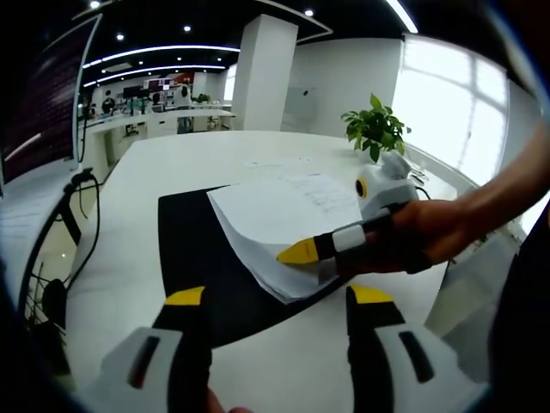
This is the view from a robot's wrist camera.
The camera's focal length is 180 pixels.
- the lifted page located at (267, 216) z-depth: 332 millimeters.
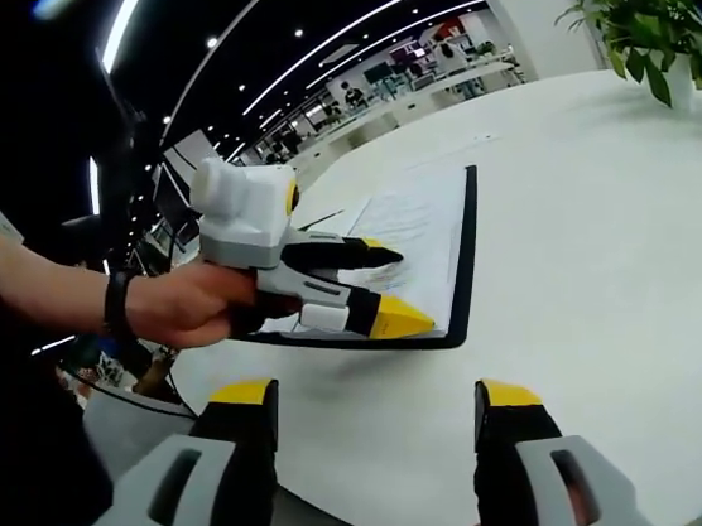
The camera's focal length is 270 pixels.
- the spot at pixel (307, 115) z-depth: 5169 millimeters.
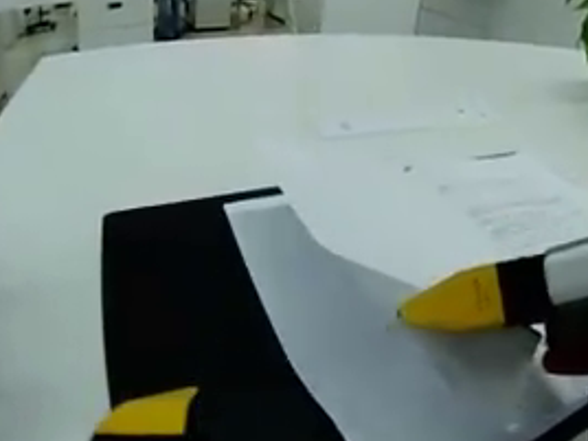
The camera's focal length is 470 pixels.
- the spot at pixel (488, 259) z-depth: 336 millimeters.
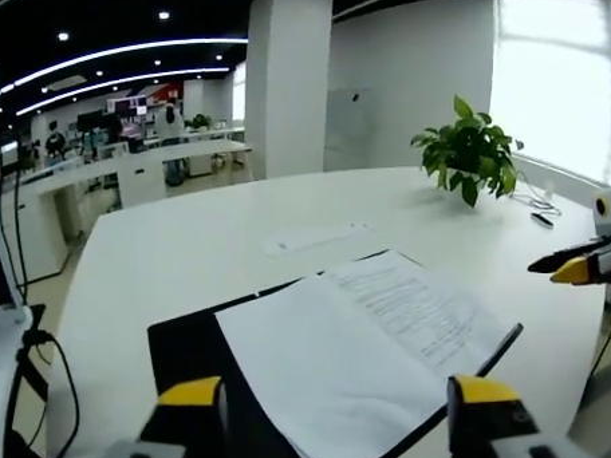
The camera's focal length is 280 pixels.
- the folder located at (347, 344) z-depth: 331 millimeters.
